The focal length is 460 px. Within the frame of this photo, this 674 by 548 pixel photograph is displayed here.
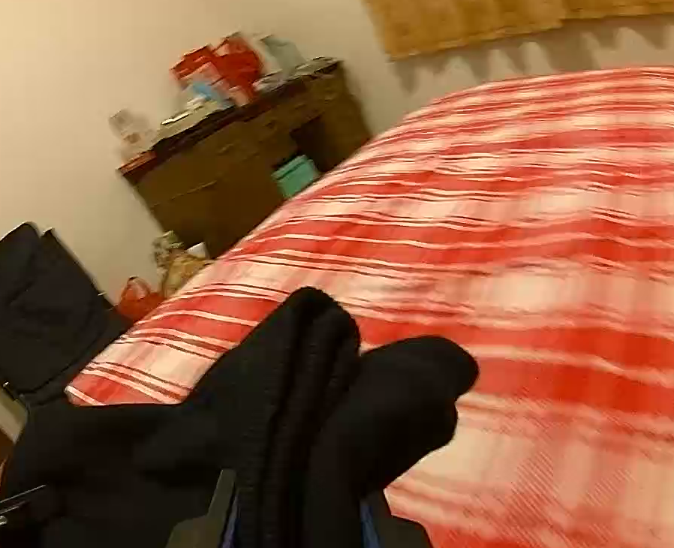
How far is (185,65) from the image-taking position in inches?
86.69

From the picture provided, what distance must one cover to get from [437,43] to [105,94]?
1628 mm

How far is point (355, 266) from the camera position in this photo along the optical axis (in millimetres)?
520

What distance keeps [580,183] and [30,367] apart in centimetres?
186.2

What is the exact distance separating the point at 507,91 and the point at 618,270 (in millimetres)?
894

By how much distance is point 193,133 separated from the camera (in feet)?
5.831

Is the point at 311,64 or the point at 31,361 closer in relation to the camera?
the point at 31,361

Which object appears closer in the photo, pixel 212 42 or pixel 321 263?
pixel 321 263

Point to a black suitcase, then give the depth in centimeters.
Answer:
[27, 311], 156.5 centimeters

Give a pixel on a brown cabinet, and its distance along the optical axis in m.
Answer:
(230,161), 1.872 m

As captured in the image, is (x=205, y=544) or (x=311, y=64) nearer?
(x=205, y=544)

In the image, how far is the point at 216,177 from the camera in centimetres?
183.0

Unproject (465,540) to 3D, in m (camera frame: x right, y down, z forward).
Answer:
(0.070, 0.133, 0.202)

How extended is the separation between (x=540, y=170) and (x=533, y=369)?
1.230 feet

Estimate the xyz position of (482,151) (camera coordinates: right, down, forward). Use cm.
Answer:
(23.5, -20.5, 70.9)

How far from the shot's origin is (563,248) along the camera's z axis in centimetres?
39.2

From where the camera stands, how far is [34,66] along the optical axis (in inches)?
68.24

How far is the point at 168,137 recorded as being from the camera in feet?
6.122

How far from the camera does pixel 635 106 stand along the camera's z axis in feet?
2.203
